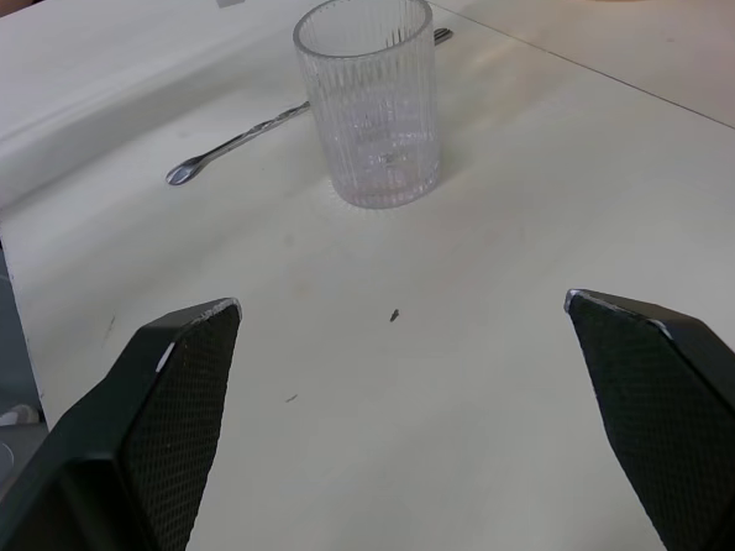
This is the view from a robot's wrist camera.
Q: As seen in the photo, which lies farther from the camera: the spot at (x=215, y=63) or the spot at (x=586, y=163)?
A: Farther: the spot at (x=215, y=63)
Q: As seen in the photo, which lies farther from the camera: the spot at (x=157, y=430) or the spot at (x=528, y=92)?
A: Farther: the spot at (x=528, y=92)
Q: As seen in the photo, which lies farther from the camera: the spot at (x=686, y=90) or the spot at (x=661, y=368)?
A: Farther: the spot at (x=686, y=90)
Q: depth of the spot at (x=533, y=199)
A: 0.279 metres.
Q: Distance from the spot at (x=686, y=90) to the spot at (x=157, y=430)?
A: 0.373 metres
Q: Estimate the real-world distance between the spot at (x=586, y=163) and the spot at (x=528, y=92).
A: approx 0.083 metres
